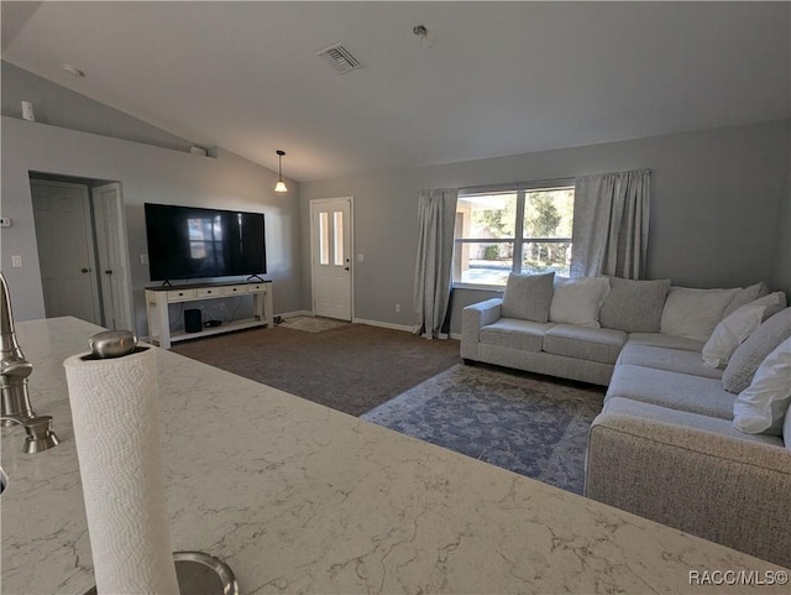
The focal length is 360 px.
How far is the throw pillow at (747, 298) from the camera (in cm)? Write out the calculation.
Edge pixels: (722, 314), (768, 288)
Actual size: about 41.2 cm
Size in the image = sqrt((768 - 722)^2 + (314 - 288)^2) = 53 px
Distance = focal length * actual size / size in the image = 360 * 41.2 / 53 = 279.8 cm
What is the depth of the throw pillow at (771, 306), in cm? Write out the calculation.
Edge pixels: (783, 291), (761, 322)
Actual size: about 24.1 cm
Size in the image = sqrt((783 - 761)^2 + (322 - 291)^2) = 38 px
Distance = focal length * actual size / size in the image = 360 * 24.1 / 38 = 228.3 cm
